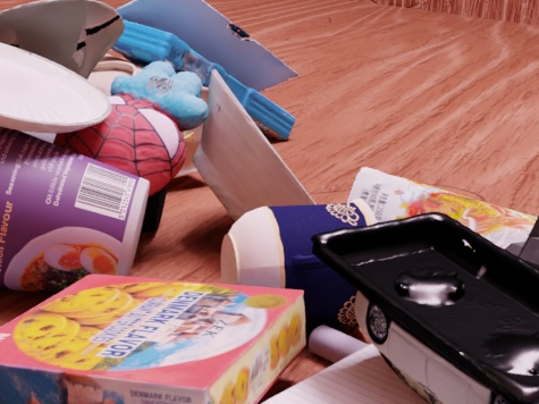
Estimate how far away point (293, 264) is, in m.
0.620
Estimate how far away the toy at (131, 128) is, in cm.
76.7
